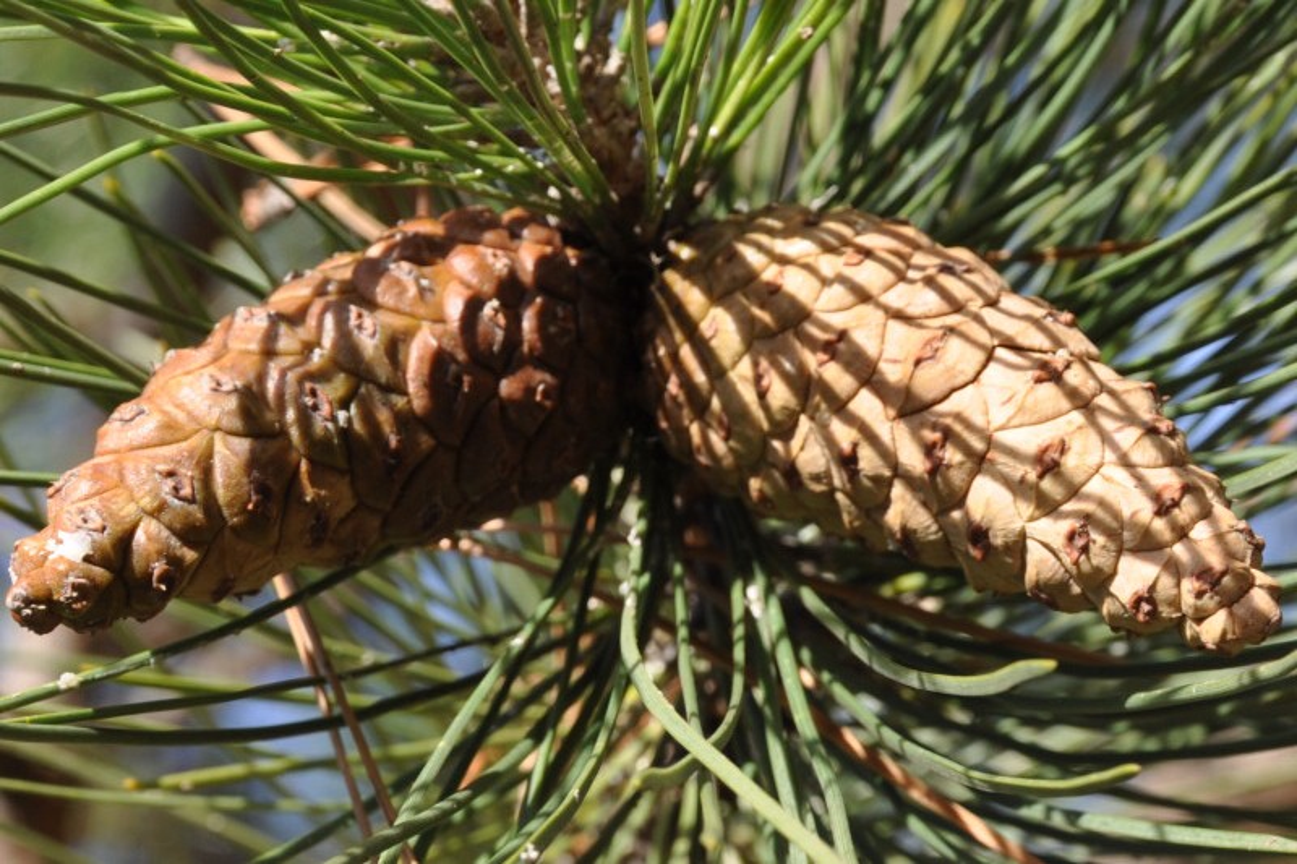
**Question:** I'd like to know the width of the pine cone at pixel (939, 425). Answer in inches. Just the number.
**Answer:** 1.4

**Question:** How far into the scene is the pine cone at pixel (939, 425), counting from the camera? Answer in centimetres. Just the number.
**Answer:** 24.9

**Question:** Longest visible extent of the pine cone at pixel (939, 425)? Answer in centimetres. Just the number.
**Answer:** 8.2

